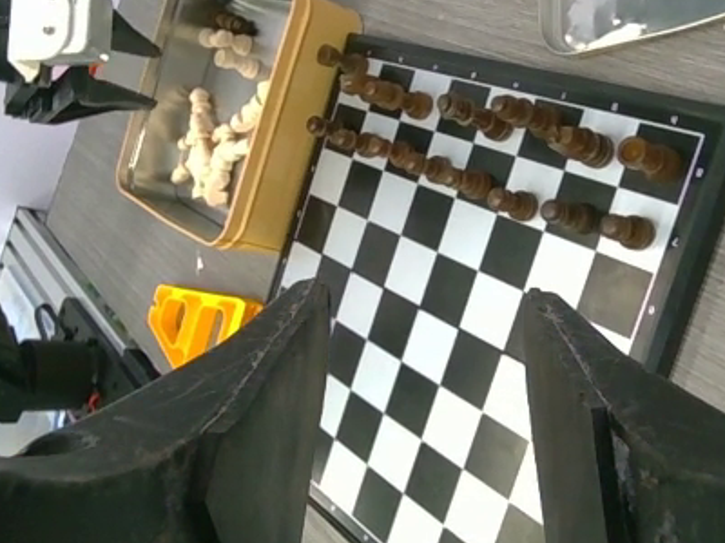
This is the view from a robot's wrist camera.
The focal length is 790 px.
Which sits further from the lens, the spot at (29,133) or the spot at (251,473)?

the spot at (29,133)

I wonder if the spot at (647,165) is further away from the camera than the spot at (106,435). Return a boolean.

true

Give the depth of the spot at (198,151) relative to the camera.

622 mm

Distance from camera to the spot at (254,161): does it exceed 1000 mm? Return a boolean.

false

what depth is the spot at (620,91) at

357 mm

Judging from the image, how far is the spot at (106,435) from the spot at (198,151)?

561 mm

